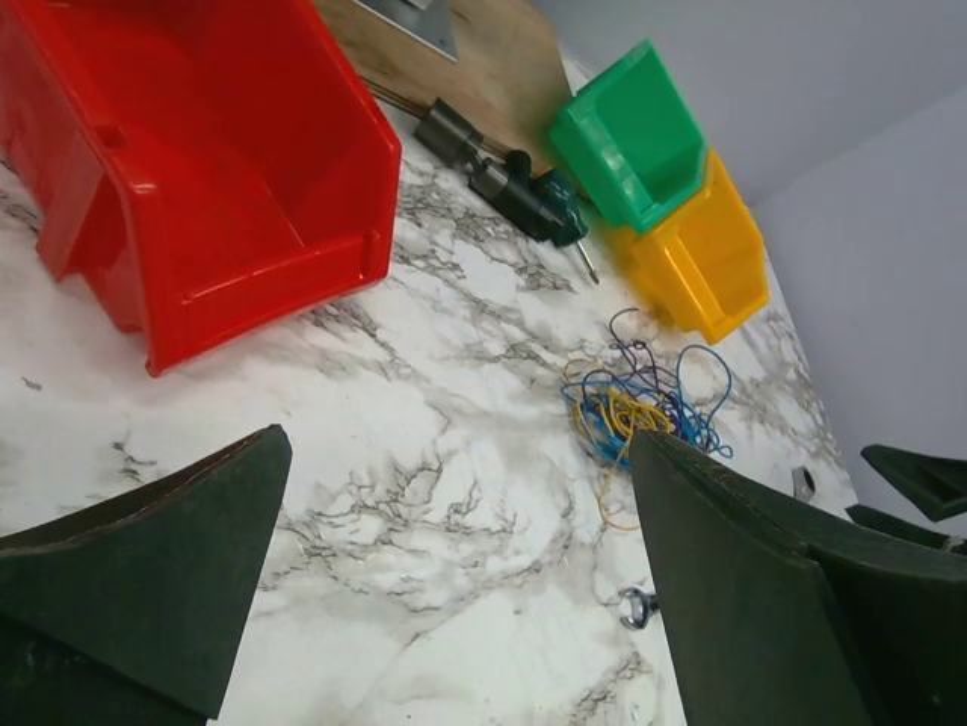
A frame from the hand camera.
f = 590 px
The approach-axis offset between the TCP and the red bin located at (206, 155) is 0.17 meters.
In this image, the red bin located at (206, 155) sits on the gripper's left.
